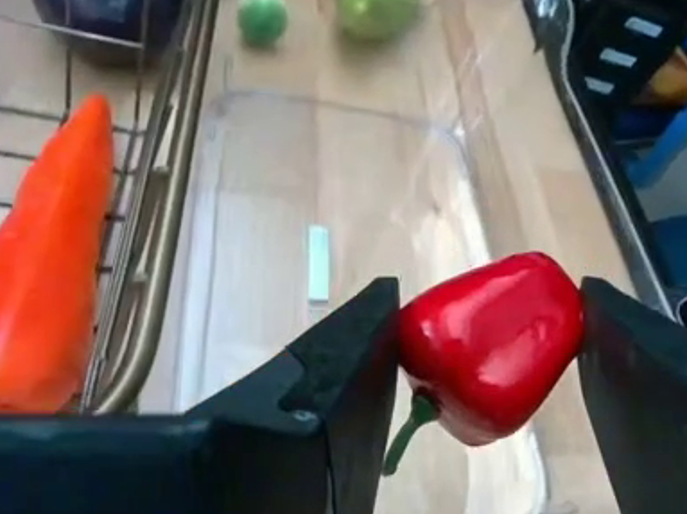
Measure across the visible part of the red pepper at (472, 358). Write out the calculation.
Physical span ≈ 2.5 cm
Endpoints: (447, 281), (499, 437)
Apparent span = √((499 - 447)² + (437 - 281)²) = 164 px
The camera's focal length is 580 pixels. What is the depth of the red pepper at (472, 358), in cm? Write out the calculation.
Depth = focal length · physical span / apparent span = 580 · 2.5 / 164 = 8.8 cm
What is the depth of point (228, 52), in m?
0.332
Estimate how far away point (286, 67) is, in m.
0.343
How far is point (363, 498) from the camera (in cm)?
7.7
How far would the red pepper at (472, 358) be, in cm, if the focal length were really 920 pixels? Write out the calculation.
Depth = focal length · physical span / apparent span = 920 · 2.5 / 164 = 14.0 cm
